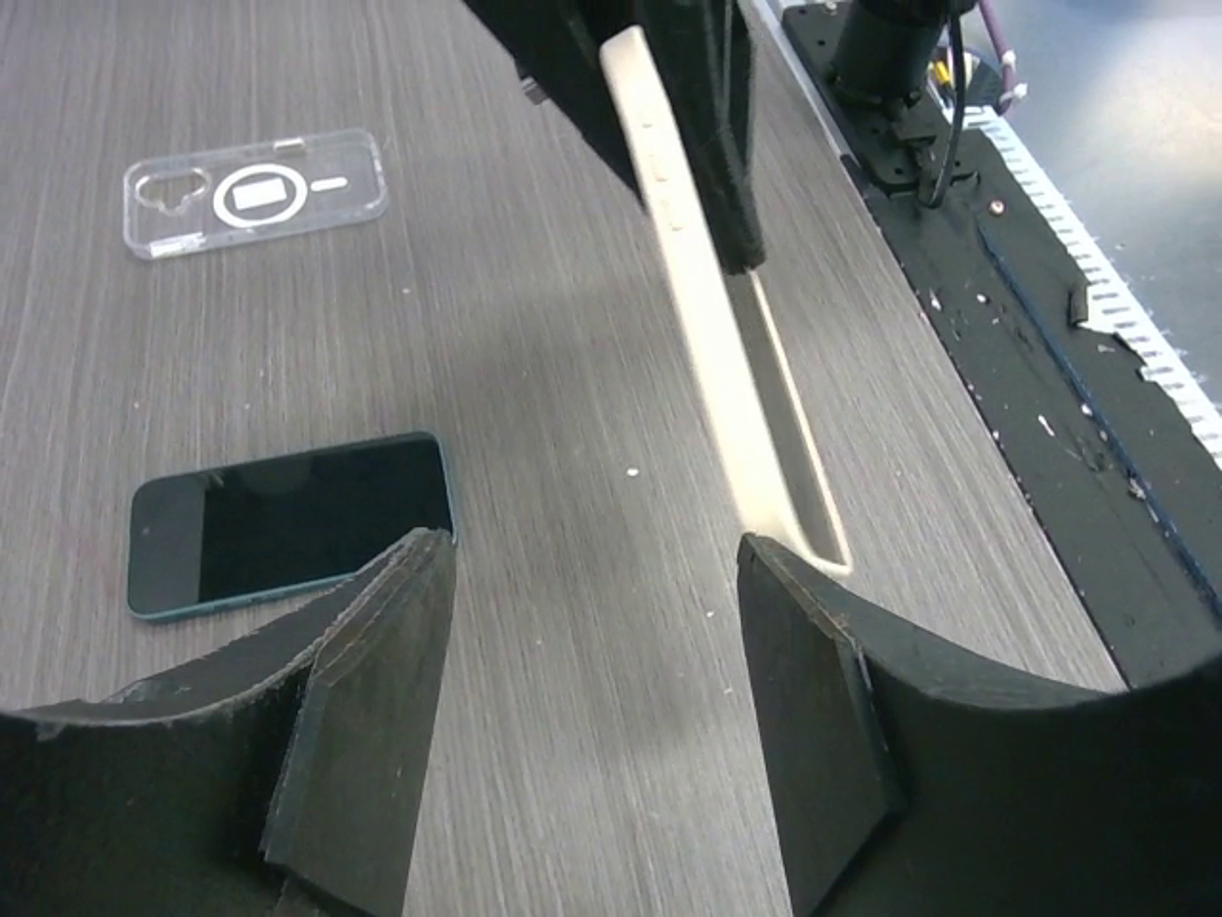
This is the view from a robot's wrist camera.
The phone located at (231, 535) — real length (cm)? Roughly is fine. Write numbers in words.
fifteen centimetres
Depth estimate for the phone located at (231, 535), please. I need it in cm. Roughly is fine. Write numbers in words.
thirty-five centimetres
